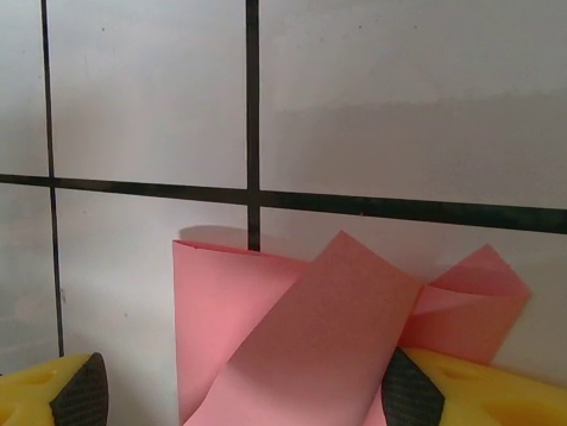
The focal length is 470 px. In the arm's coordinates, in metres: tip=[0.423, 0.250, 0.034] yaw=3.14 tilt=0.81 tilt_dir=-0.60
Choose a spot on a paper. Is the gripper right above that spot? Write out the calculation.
Paper: at (228, 289)
Spot straight below the gripper: (292, 353)
Offset right in the picture ~ -0.022 m
Offset up in the picture ~ 0.011 m
Picture right, in the arm's axes = (cos(yaw), sin(yaw)) = (cos(3.14), sin(3.14)) = (-1.000, 0.002)
Picture up, in the arm's axes = (-sin(yaw), cos(yaw)) = (-0.002, -1.000)
Move = offset right * picture right + offset up * picture up = -0.022 * (-1.000, 0.002) + 0.011 * (-0.002, -1.000) = (0.022, -0.011) m
New position = tip + move = (0.423, 0.250) + (0.022, -0.011) = (0.445, 0.239) m
Length of the move = sqrt(0.022**2 + (-0.011)**2) = 0.025 m
Lined up (within 0.02 m)? 0.025 >= 0.02, so no
